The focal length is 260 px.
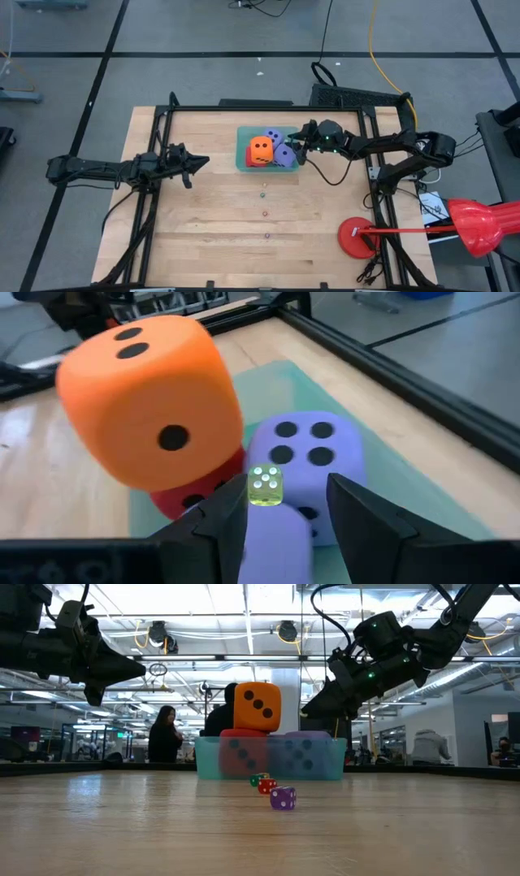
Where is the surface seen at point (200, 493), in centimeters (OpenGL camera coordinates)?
(-4.4, -3.8, -18.8)

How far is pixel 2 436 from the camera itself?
16.11 inches

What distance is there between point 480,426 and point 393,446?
8.1 cm

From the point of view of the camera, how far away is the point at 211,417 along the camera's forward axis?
14.0cm

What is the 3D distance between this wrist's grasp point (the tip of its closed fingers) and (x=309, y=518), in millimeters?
72

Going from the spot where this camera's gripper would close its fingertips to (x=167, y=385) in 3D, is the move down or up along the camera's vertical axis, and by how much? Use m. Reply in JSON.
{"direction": "up", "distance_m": 0.043}

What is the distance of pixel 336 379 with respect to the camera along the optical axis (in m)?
0.384

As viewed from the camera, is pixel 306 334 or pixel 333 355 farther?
pixel 306 334

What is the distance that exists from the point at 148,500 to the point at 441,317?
2730 millimetres

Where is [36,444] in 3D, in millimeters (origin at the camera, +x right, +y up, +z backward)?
(-328, -7, -380)

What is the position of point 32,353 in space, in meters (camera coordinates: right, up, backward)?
(-2.211, 0.828, -2.519)

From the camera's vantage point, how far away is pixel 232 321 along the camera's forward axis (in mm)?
573

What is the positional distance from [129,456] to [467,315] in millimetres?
2907

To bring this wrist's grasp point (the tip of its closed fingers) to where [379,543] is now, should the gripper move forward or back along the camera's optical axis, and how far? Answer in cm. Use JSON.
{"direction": "back", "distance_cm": 4.2}

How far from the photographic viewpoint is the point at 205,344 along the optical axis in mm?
133

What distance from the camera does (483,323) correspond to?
2.036 meters

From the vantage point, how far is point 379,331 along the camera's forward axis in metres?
2.166

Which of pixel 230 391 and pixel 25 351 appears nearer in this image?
pixel 230 391

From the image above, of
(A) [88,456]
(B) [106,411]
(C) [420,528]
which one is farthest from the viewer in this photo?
(A) [88,456]

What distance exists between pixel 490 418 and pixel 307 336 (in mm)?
319

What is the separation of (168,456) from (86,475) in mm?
242

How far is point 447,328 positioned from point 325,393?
2.340m

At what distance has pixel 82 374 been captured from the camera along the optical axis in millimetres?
121

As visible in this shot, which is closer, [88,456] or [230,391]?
[230,391]

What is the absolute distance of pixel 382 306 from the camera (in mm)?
2464

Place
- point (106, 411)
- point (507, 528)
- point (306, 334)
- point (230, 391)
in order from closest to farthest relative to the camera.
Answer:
point (106, 411) → point (230, 391) → point (507, 528) → point (306, 334)

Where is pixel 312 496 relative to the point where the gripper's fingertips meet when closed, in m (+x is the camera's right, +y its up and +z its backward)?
(0.020, -0.016, -0.050)
